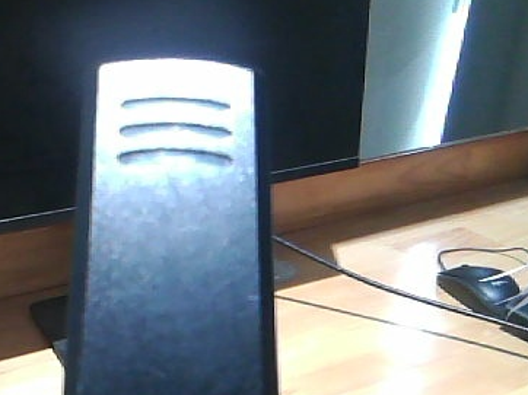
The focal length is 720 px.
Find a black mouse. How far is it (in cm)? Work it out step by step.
Position in the image: (483, 296)
Edge pixels: (451, 268), (506, 302)
Size in pixels = √((506 − 451)² + (302 − 268)²) = 65 px
Physical size ≈ 7.7 cm
Depth = focal length × physical size / size in pixels = 720 × 7.7 / 65 = 85.3 cm
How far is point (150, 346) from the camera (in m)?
0.103
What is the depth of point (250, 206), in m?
0.111
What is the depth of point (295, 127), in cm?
71.9
